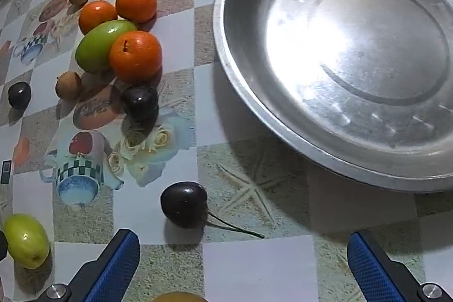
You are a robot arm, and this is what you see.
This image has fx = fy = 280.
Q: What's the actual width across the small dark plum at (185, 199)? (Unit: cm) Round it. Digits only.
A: 3
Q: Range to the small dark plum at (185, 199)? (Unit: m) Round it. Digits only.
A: 0.16
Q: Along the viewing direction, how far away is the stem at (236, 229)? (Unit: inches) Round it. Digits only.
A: 7
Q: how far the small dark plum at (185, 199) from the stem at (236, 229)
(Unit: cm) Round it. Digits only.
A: 4
